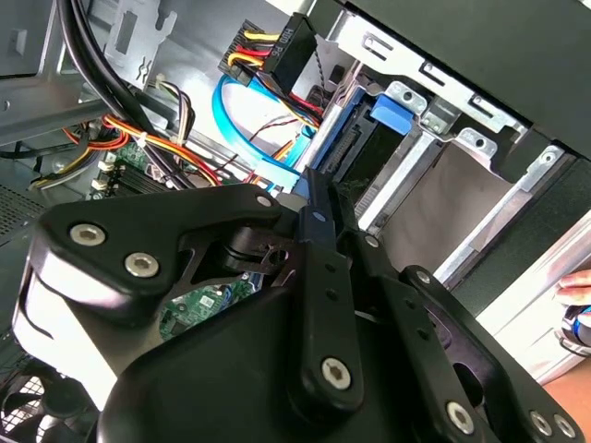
Query: Of the two, the spot at pixel <378, 356> and the spot at pixel <305, 390>, which one is farther back? Answer in JSON.
Result: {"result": "spot at pixel <378, 356>"}
Query: Estimate the camera's range to the spot at pixel <279, 341>. Answer in centimeters. Answer in JSON.
Result: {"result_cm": 7.4}
Query: So which is further, the spot at pixel <523, 428> or the spot at pixel <399, 20>? Answer in JSON.
Result: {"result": "spot at pixel <399, 20>"}
Query: If you measured from the camera, would the spot at pixel <404, 254> or the spot at pixel <200, 330> be closer? Answer in JSON.
Result: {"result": "spot at pixel <200, 330>"}
Query: How distant is the spot at pixel <200, 330> from the spot at pixel <404, 254>? Answer in centimeters. Answer in JSON.
Result: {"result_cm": 21.5}
